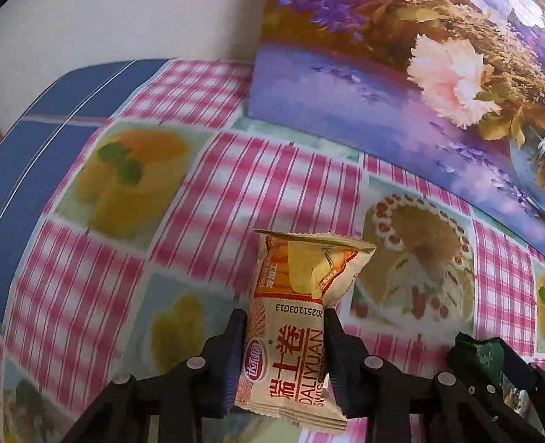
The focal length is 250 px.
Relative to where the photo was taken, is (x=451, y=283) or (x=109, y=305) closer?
(x=109, y=305)

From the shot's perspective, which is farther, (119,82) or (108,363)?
(119,82)

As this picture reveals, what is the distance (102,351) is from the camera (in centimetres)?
11.4

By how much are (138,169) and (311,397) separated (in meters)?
0.194

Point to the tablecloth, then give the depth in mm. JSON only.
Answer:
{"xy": [274, 175], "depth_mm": 183}

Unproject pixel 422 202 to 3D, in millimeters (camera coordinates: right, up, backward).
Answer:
(127, 19, -185)

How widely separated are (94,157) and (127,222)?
0.305ft

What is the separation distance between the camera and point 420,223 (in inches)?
6.88

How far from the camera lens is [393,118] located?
0.571 ft

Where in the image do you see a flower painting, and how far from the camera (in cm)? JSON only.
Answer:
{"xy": [425, 73], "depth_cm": 13.9}

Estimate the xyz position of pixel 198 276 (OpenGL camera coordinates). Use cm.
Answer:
(-4.5, -3.2, -14.3)

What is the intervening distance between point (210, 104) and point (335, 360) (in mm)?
236

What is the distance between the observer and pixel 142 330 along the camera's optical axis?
0.124 metres

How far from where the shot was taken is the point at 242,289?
0.142 metres

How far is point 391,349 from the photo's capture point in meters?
0.129

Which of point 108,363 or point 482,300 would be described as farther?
point 482,300

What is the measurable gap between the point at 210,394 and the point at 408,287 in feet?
0.475

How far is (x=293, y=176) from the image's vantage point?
18.3 cm

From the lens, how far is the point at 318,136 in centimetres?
20.8
